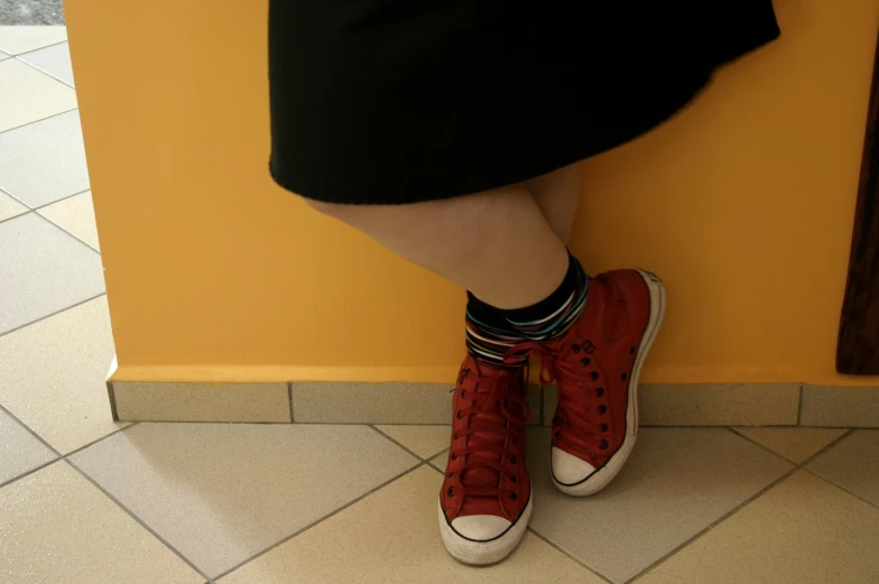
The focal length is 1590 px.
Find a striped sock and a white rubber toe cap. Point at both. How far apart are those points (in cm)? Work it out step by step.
Striped sock: at (526, 320), depth ≈ 155.4 cm
White rubber toe cap: at (480, 526), depth ≈ 157.0 cm
Offset across the image ≈ 20.9 cm
Depth offset = 157.0 - 155.4 = 1.6 cm
Straight-line distance = √(offset across the image² + depth offset²) = √(20.9² + 1.6²) = 21.0 cm
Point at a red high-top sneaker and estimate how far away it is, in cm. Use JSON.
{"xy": [601, 378], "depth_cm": 162.1}
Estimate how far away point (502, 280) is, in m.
1.486
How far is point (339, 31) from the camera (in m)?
1.327
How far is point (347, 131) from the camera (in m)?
1.354
